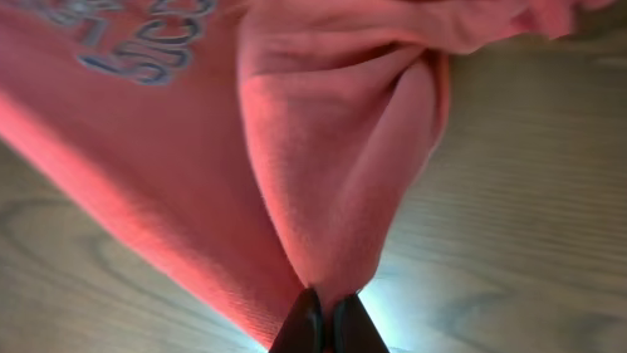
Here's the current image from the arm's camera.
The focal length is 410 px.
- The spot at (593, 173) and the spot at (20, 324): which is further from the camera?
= spot at (20, 324)
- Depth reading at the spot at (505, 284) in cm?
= 30.8
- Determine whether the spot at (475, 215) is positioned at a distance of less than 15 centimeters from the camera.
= no
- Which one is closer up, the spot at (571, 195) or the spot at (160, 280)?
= spot at (571, 195)
